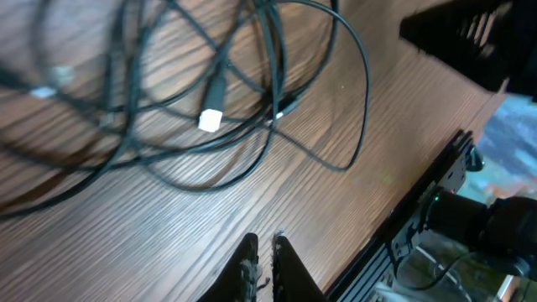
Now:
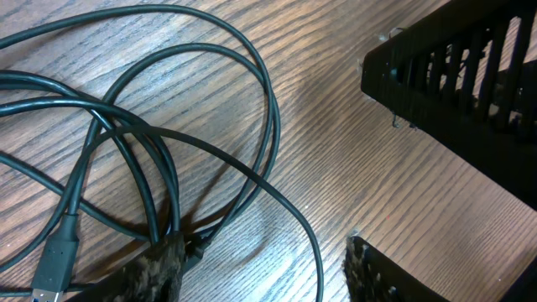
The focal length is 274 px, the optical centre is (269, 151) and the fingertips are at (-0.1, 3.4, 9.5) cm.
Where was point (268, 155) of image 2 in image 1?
[328, 46]
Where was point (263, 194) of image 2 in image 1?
[322, 73]
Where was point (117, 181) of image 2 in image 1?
[246, 46]
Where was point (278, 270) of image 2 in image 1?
[322, 129]
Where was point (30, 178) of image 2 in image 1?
[196, 33]
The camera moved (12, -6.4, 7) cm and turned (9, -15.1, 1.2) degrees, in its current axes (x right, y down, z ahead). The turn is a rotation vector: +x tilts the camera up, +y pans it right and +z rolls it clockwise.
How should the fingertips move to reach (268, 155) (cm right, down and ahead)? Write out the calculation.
In image 1: (328, 46)
Lens distortion: small
With the camera's turn undone = (328, 46) rotated by (-9, 15.1, -1.2) degrees = (403, 84)
Disparity in x = 403 - 268 = 135 px
Pixels from centre = 403 - 269 = 134 px
Depth = (focal length × move right - pixels from centre × move ahead) / disparity = (274 × 12 - 134 × 7) / 135 = (3288 - 938) / 135 = 2350 / 135 = 17.4 cm
Right of the camera = (x - centre x) × depth / focal length = (268 - 269) × 17.4 / 274 = -0.1 cm
Down from the camera = (y - centre y) × depth / focal length = (155 - 151) × 17.4 / 274 = 0.3 cm
Offset = (right, down, depth) - fingertips = (-0.1, 0.3, 17.4) - (-0.1, 3.4, 9.5) = (0.0, -3.1, 7.9) cm
Would the fingertips close on that exact spot? no
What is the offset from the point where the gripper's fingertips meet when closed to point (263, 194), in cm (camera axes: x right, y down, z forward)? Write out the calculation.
In image 1: (322, 73)
Lens distortion: small
With the camera's turn undone = (322, 73) rotated by (-9, 15.1, -1.2) degrees = (398, 111)
Disparity in x = 398 - 263 = 135 px
Pixels from centre = 398 - 269 = 129 px
Depth = (focal length × move right - pixels from centre × move ahead) / disparity = (274 × 12 - 129 × 7) / 135 = (3288 - 903) / 135 = 2385 / 135 = 17.7 cm
Right of the camera = (x - centre x) × depth / focal length = (263 - 269) × 17.7 / 274 = -0.4 cm
Down from the camera = (y - centre y) × depth / focal length = (194 - 151) × 17.7 / 274 = 2.8 cm
Offset = (right, down, depth) - fingertips = (-0.4, 2.8, 17.7) - (-0.1, 3.4, 9.5) = (-0.3, -0.6, 8.2) cm
Would the fingertips close on that exact spot? no
